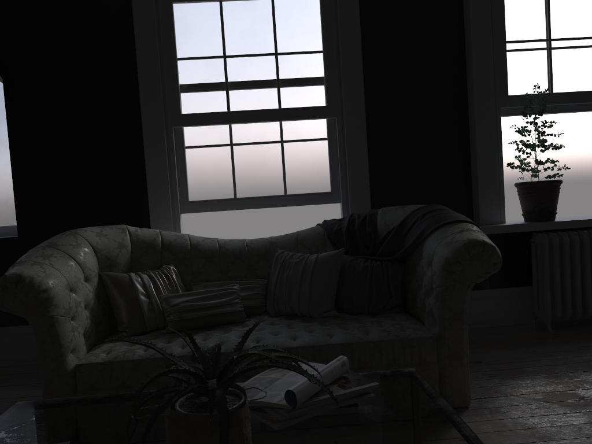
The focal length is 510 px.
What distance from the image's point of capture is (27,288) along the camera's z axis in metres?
2.70

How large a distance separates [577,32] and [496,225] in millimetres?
1823

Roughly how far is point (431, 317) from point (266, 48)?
261 cm

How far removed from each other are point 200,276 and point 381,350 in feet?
4.86

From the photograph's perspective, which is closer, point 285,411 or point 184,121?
point 285,411

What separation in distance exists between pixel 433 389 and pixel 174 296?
6.58 feet

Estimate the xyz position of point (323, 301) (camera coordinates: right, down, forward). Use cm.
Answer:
(18, 45, 334)

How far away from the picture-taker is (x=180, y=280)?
3.57 metres

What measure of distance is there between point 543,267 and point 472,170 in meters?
1.00

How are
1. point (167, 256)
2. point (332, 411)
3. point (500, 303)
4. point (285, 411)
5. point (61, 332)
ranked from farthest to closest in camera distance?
point (500, 303)
point (167, 256)
point (61, 332)
point (332, 411)
point (285, 411)

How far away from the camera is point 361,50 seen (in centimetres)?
425

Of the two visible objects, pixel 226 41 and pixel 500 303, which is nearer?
pixel 226 41

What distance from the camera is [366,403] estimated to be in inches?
63.2

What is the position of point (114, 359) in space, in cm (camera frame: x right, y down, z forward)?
(-99, 70, 279)

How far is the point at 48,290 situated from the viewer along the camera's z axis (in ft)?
9.06

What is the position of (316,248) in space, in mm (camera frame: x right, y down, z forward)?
(150, 122, 3749)

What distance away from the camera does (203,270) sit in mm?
3692

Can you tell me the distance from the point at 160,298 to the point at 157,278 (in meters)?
0.21

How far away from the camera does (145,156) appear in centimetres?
419

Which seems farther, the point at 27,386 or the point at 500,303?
the point at 500,303

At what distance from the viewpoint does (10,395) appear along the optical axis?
11.8 feet

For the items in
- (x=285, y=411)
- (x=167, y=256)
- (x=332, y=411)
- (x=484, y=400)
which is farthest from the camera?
(x=167, y=256)

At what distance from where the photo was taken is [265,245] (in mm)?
3822
